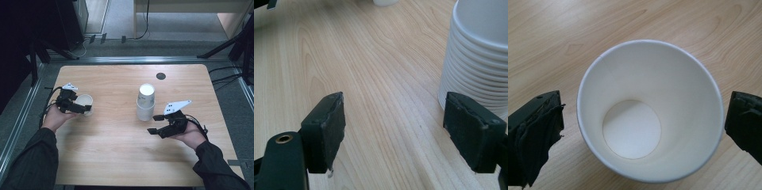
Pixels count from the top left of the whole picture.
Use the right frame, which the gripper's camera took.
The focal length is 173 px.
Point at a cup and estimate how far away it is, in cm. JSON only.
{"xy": [648, 98], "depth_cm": 15.3}
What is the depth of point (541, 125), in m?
0.071
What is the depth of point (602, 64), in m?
0.099
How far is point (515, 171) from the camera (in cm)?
6.2
